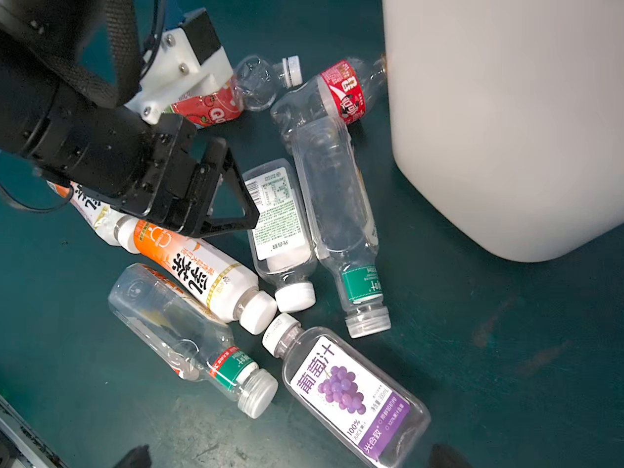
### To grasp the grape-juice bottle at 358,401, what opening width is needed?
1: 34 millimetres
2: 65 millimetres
2

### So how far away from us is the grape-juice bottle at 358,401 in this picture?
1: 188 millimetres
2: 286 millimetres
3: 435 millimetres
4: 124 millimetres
2

